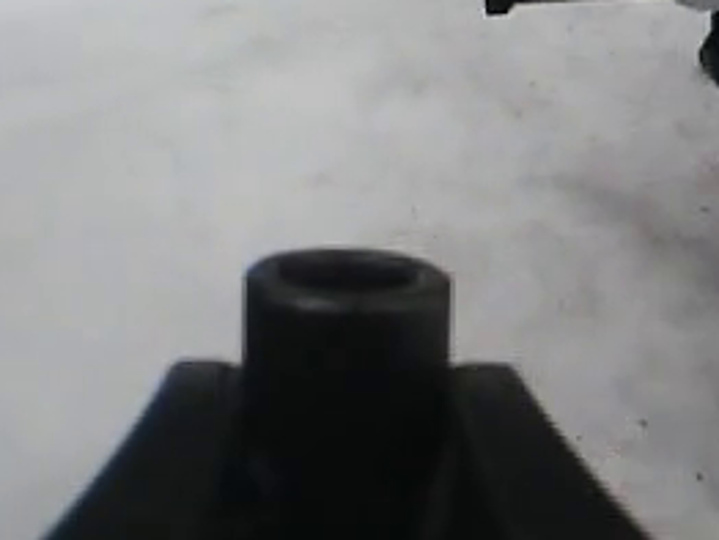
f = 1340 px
closer one? the black sleeve near column 347, row 461 / the point at column 558, row 272
Answer:
The black sleeve near column 347, row 461.
How far is the point at column 635, row 461 from where the picture was taken? Spell it out.
Answer:
Twenty-eight centimetres.
From the camera, how far is the point at column 26, row 278? Spell it out.
Answer:
Thirty-three centimetres.
So how far away from us is the point at column 300, row 313 in this picture? Spell it out.
Answer:
Eleven centimetres.
What's the z-distance of the point at column 489, row 300 from the camera? Spell it out.
Answer:
Thirty-two centimetres.
